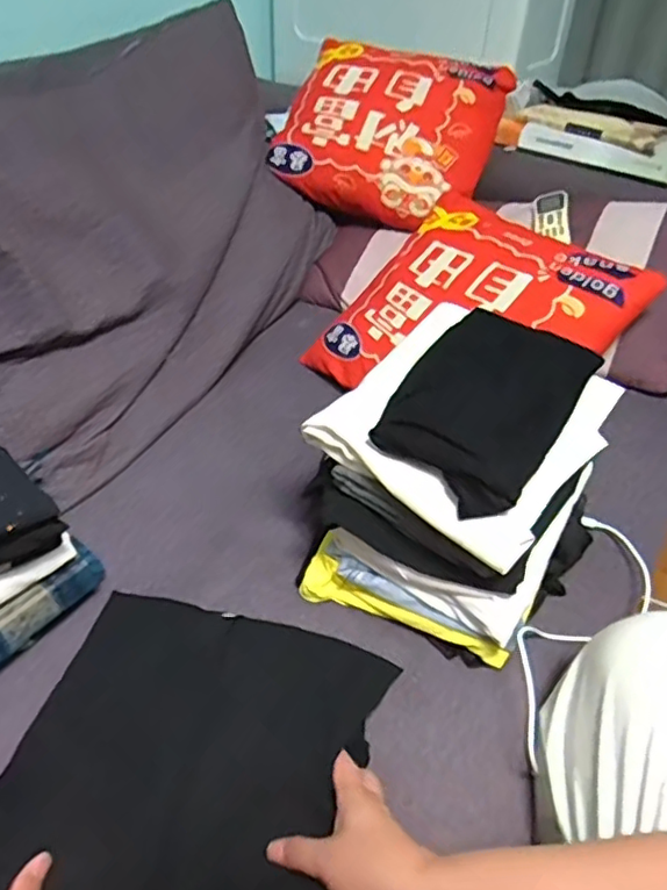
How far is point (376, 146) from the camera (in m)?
1.076
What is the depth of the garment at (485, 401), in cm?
65.6
